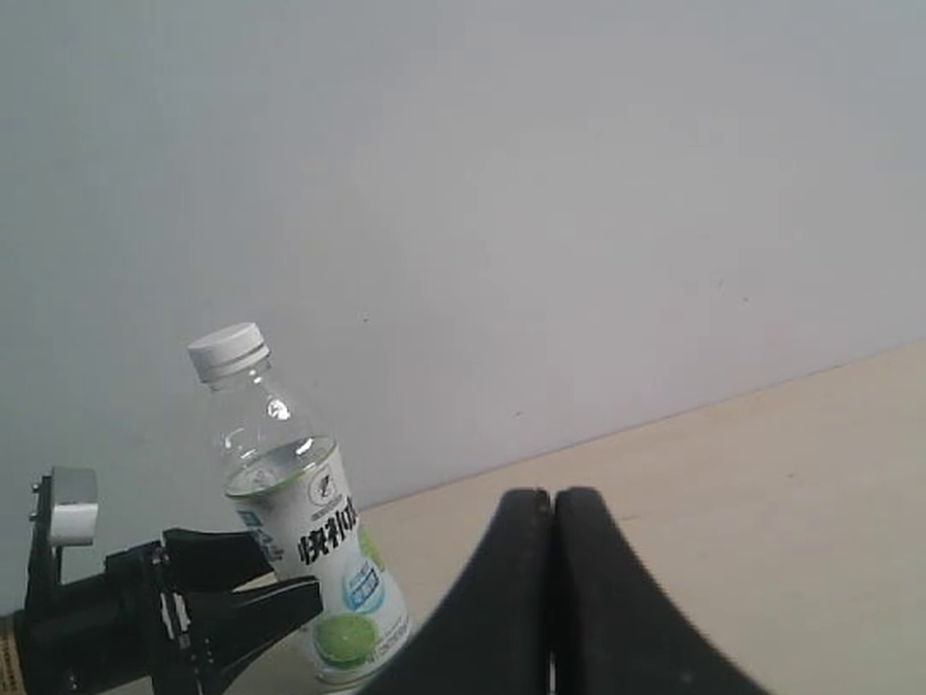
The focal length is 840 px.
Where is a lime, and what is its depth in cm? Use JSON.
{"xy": [347, 639], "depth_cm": 48.6}
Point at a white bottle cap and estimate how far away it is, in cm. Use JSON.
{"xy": [233, 349], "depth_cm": 44.7}
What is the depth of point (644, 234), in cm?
65.3
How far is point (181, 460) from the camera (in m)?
0.718
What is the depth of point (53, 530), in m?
0.388
